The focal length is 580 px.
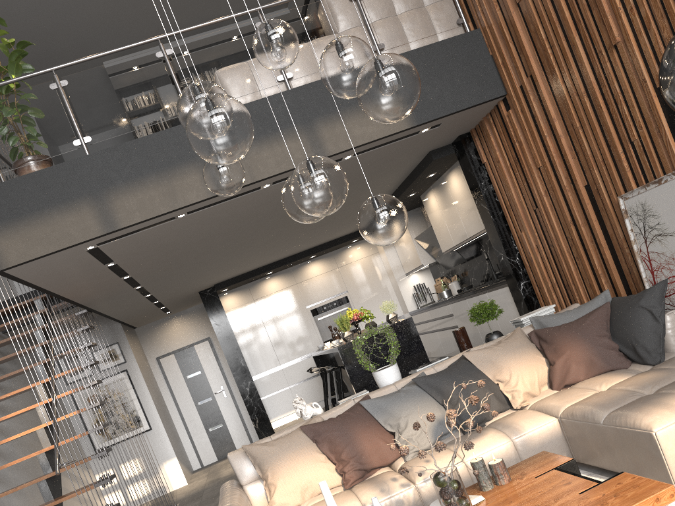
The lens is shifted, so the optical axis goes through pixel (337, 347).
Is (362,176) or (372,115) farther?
(362,176)

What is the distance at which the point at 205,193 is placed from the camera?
14.6ft

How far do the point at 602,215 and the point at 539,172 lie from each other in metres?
0.78

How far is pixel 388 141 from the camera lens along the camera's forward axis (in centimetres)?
490

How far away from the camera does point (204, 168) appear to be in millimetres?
2533

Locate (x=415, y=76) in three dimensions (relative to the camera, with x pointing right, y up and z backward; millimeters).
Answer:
(277, 960, -2048)

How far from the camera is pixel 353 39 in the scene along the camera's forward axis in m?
2.31

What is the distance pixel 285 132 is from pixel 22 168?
6.82 feet

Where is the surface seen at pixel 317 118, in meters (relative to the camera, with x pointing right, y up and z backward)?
(-0.16, 1.83, -4.63)

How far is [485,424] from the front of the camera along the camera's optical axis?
3850 millimetres

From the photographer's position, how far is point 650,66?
3.50 metres

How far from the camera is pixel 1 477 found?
571 centimetres

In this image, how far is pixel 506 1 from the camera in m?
4.44

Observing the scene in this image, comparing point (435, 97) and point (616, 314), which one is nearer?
point (616, 314)

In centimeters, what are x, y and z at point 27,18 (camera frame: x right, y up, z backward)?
(-355, 375, -659)

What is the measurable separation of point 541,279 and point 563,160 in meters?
1.24

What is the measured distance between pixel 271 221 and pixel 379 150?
1.54m

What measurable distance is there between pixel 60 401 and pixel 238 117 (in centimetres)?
764

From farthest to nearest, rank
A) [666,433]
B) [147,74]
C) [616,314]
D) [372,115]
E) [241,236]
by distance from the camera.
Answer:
1. [241,236]
2. [147,74]
3. [616,314]
4. [666,433]
5. [372,115]

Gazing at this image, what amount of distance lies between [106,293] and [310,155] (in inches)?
119

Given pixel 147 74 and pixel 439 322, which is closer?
pixel 147 74

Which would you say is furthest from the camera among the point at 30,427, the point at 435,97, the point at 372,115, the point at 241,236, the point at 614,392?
the point at 30,427

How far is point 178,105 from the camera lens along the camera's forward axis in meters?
2.23
